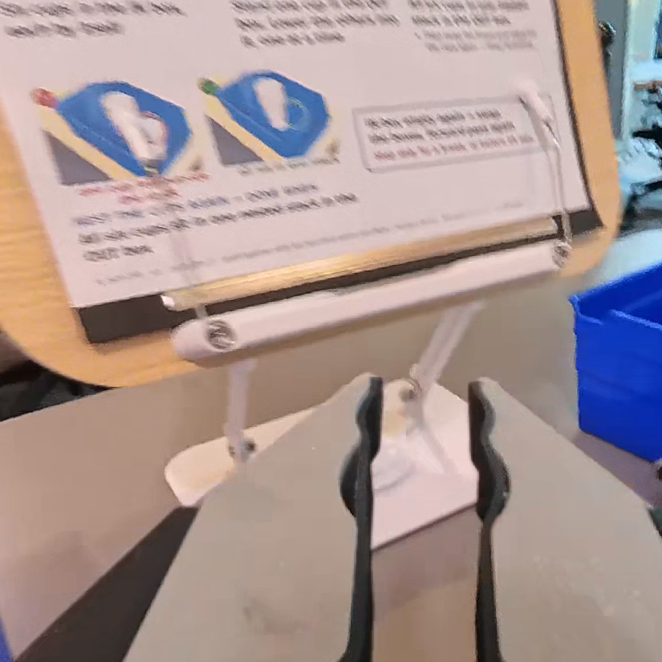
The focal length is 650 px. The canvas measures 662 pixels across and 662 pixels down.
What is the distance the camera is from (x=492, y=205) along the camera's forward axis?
35.7 centimetres

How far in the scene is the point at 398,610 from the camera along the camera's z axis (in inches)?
12.48

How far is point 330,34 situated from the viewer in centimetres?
32.9

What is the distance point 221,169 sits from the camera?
1.006 ft

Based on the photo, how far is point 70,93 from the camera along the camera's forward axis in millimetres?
289

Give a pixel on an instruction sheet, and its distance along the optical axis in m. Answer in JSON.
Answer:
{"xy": [241, 6], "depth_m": 0.316}

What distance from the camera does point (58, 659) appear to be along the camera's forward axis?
0.237ft

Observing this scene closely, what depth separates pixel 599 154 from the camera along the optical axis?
15.34 inches

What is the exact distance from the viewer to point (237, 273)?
0.304 m
